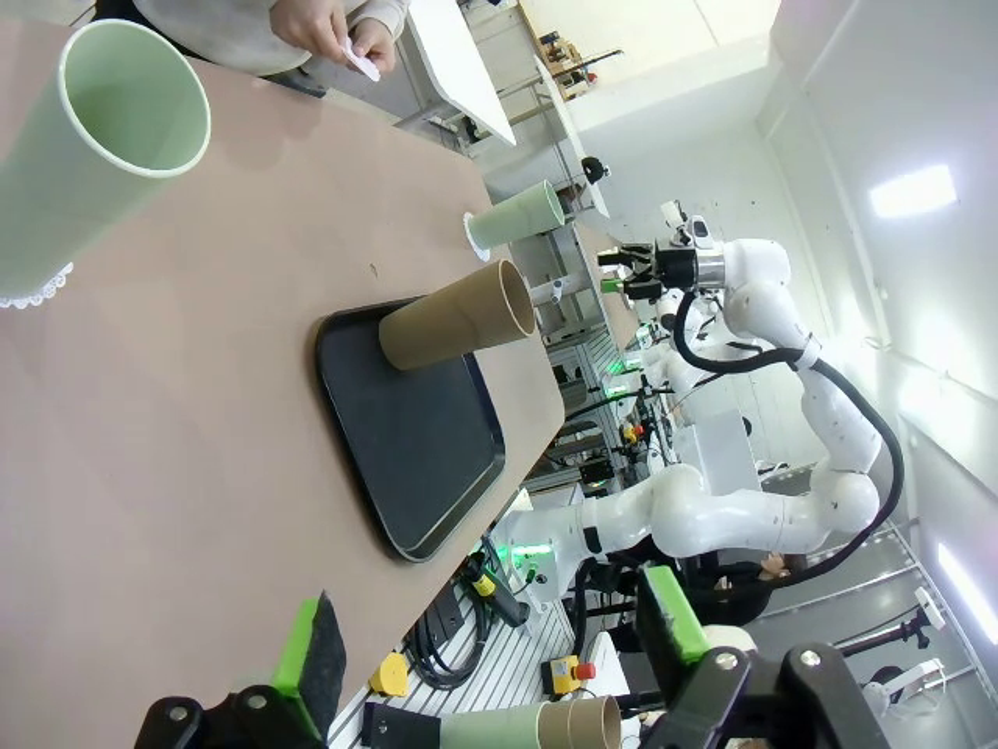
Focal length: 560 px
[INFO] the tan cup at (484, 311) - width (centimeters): 7.1
